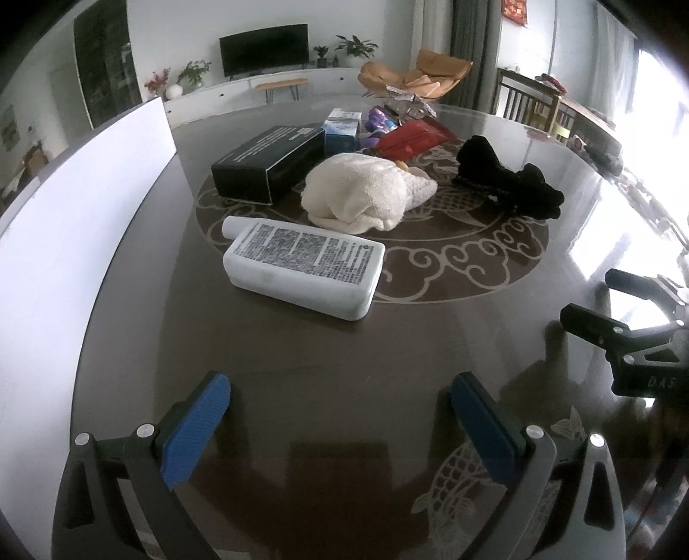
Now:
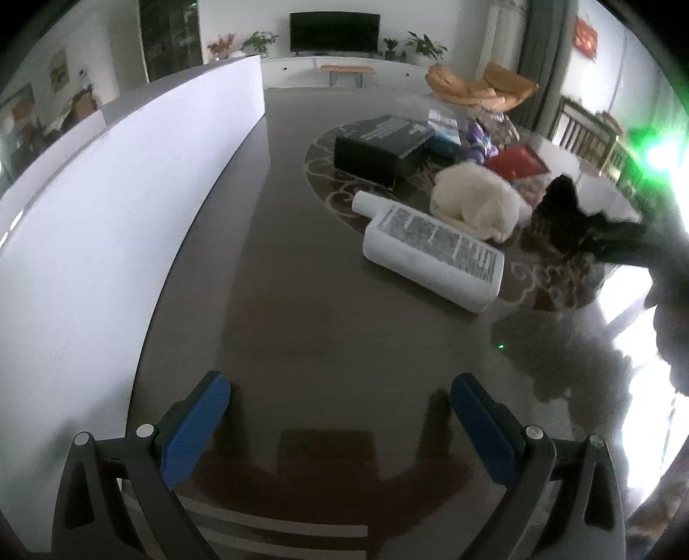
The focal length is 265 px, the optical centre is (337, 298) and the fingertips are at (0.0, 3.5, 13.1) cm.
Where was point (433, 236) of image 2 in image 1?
[295, 246]
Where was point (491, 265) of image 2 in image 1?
[363, 262]
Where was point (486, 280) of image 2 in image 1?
[354, 281]
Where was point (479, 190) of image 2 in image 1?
[342, 180]
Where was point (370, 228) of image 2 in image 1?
[228, 254]
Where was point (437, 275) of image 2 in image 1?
[297, 289]
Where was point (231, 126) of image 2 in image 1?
[136, 173]
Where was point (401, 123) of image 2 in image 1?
[285, 131]
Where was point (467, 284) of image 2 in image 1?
[329, 292]
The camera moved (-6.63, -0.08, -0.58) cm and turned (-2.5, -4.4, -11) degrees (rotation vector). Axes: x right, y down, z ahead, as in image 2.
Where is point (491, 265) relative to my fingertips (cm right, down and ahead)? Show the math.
Same point in image 1: (363, 262)
Lens distortion: too large to triangulate
Depth by eye ≈ 14.4 cm
Right of the camera ≈ 9.5 cm
Down from the camera ≈ -2.1 cm
From the fingertips = (right, down, depth) - fingertips = (9.5, -2.1, 14.4) - (0.0, 3.5, 13.1) = (9.5, -5.6, 1.3) cm
Would the fingertips close on that exact spot? no
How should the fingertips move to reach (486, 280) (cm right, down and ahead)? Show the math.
Same point in image 1: (354, 281)
Lens distortion: too large to triangulate
Depth by eye ≈ 13.7 cm
Right of the camera ≈ 8.7 cm
Down from the camera ≈ -1.1 cm
From the fingertips = (right, down, depth) - fingertips = (8.7, -1.1, 13.7) - (0.0, 3.5, 13.1) = (8.7, -4.6, 0.6) cm
Would the fingertips close on that exact spot? no
